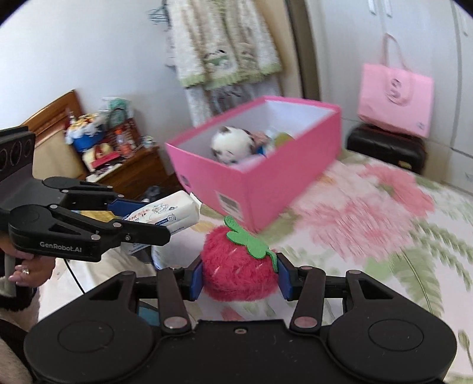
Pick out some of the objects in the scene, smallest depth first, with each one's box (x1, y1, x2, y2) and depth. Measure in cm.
pink box: [166, 96, 341, 232], 28.0 cm
panda plush toy: [211, 126, 255, 165], 39.0 cm
pink tote bag: [358, 33, 434, 138], 62.8 cm
black suitcase: [347, 124, 427, 174], 63.8 cm
white hanging clothes: [168, 0, 282, 126], 87.2 cm
blue basket: [72, 131, 106, 153], 99.0 cm
wooden nightstand: [97, 148, 182, 199], 117.8 cm

